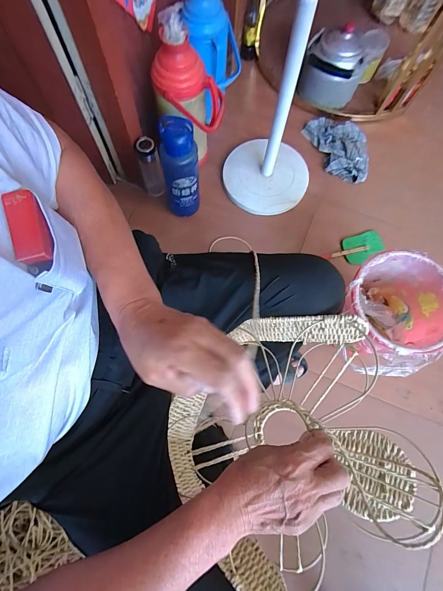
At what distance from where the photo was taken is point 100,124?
80.9 centimetres

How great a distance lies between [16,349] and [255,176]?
37.07 inches

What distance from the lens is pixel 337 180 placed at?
1057 millimetres

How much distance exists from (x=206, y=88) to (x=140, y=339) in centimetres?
80.6

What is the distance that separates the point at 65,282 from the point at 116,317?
0.059m

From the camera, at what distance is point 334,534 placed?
0.683m

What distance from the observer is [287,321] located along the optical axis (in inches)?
16.78

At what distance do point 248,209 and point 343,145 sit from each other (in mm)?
422

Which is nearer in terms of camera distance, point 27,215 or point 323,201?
point 27,215

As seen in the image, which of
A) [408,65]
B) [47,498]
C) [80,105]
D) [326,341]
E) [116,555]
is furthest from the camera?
[408,65]

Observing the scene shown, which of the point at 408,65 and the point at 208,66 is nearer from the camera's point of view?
the point at 208,66

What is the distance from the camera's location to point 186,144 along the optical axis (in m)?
0.736

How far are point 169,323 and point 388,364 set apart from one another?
1.953 feet

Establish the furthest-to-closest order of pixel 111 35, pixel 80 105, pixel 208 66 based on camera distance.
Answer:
pixel 208 66 > pixel 80 105 > pixel 111 35

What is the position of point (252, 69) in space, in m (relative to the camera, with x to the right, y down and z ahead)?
(0.113, -0.868, 1.177)

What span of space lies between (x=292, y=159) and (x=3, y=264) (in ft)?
3.333

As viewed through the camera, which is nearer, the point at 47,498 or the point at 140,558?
the point at 140,558

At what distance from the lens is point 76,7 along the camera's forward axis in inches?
22.29

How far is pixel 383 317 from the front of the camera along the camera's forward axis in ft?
2.206

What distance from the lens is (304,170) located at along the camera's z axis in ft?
3.321

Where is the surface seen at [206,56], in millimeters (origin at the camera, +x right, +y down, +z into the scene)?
(-48, -686, 876)

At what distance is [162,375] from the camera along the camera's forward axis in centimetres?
25.9

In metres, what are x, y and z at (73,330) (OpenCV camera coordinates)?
(-0.168, 0.042, 0.304)
